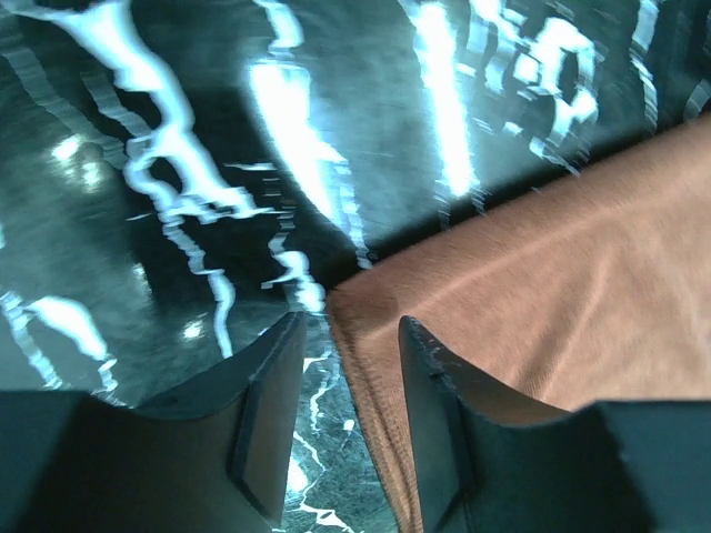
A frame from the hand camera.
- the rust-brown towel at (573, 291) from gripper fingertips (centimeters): 13.1
